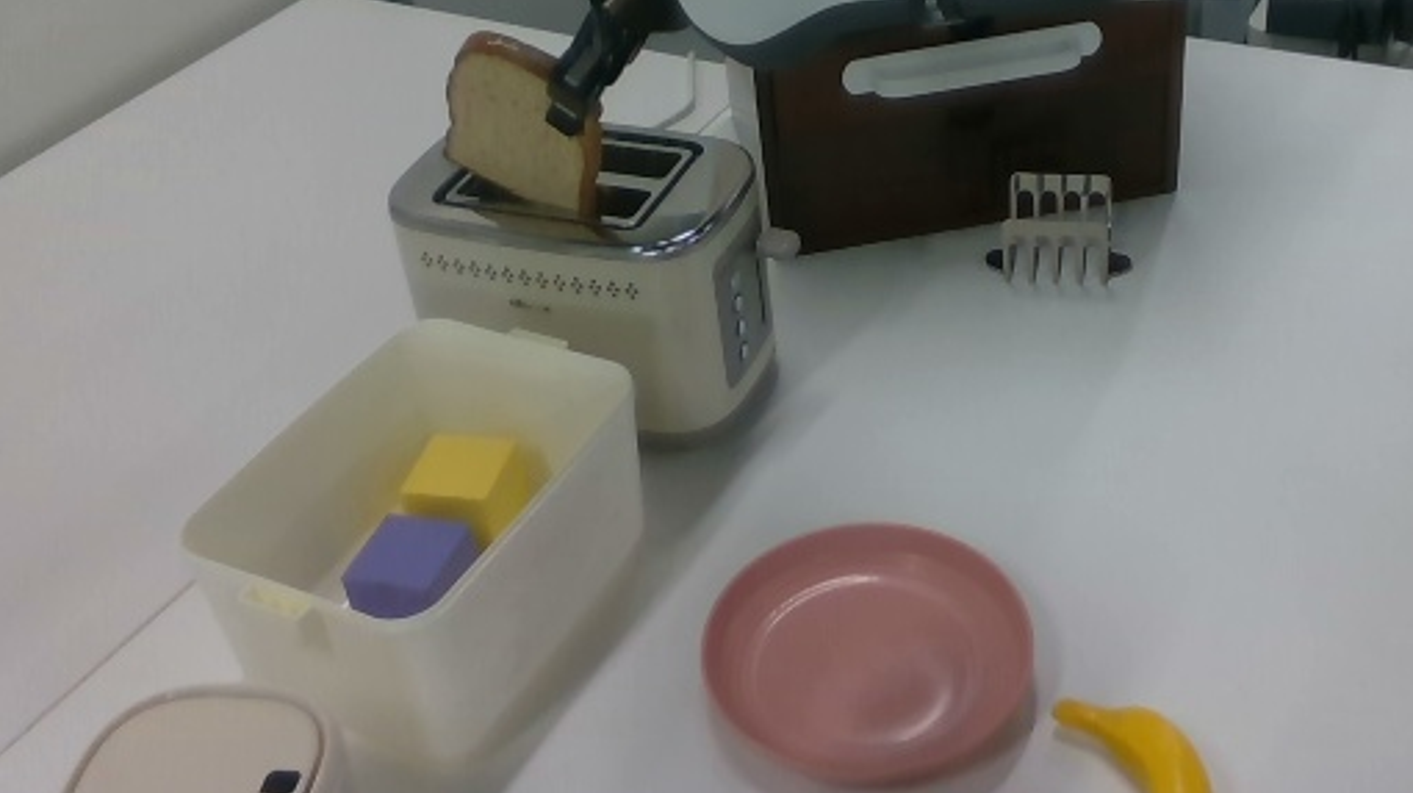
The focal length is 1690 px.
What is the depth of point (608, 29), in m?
0.97
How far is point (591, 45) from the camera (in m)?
0.98
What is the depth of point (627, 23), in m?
0.97
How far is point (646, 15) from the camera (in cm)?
96.2
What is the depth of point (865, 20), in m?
0.76
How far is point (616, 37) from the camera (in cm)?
97.6
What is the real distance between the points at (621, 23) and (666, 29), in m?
0.03
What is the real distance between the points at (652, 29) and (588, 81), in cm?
4.9
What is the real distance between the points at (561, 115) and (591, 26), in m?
0.10
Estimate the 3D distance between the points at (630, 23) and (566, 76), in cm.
4.9
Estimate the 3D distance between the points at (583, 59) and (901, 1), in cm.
28.7
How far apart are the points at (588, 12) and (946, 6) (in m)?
0.32
